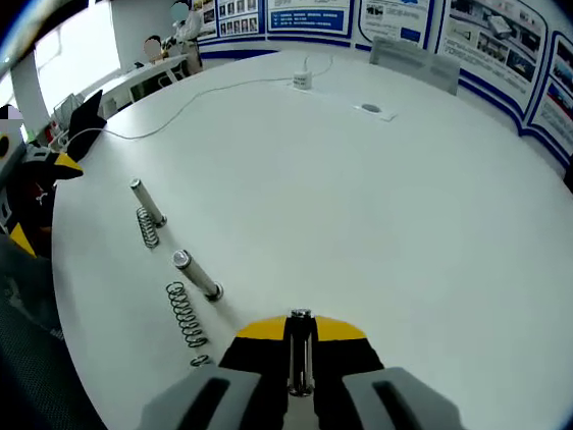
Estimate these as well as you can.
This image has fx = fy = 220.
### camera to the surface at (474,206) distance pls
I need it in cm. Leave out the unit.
20.0

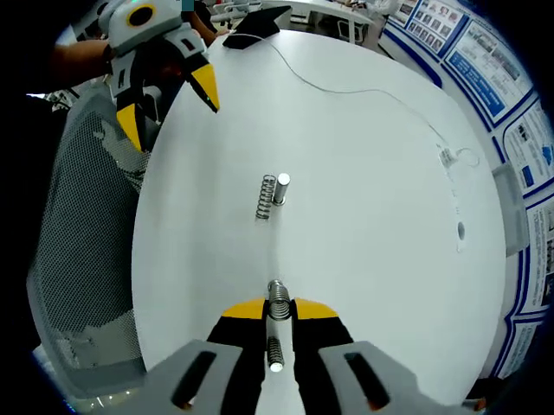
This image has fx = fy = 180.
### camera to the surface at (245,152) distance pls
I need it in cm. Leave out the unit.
23.4

